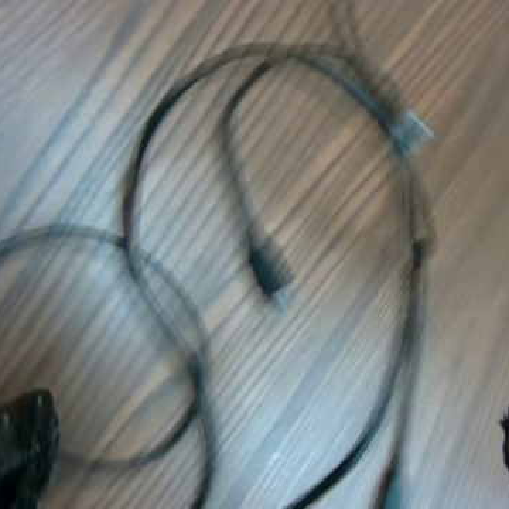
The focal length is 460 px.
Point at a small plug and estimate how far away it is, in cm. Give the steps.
Position in the image: (269, 266)
Edges: (260, 245), (285, 306)
Size in pixels = √((285 - 260)² + (306 - 245)²) = 66 px
Real size ≈ 3.6 cm
Depth = focal length · real size / size in pixels = 460 · 3.6 / 66 = 25.1 cm
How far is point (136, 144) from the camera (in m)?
0.223
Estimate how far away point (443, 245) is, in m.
0.304
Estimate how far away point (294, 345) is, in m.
0.256
